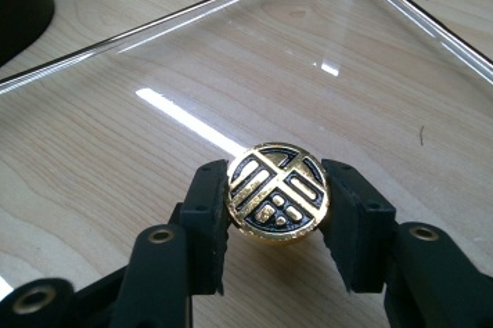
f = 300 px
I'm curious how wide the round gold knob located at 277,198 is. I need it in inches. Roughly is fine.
1 inch.
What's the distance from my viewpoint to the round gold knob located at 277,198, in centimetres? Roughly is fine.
8 centimetres.
